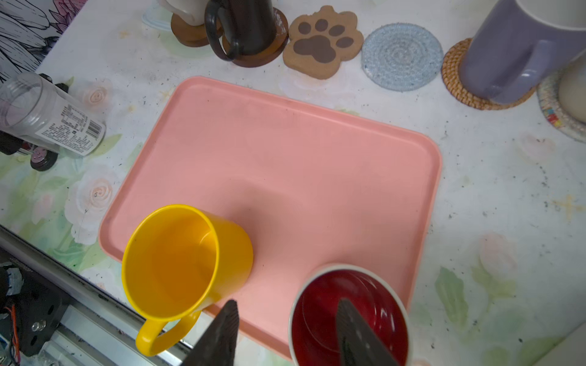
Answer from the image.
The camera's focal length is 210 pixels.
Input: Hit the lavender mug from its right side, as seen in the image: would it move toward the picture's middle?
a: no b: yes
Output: b
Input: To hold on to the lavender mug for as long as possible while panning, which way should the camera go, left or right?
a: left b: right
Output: b
